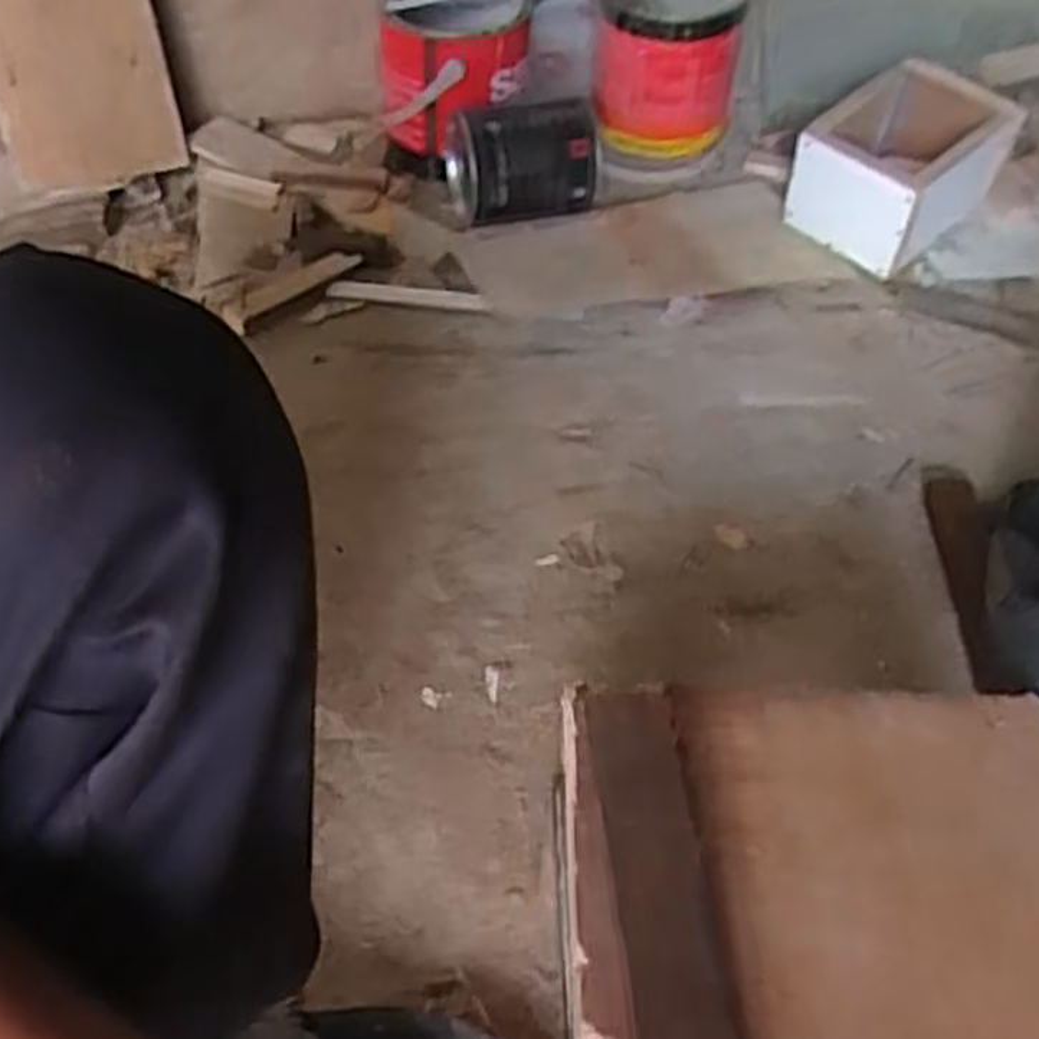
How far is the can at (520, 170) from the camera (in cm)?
108.9
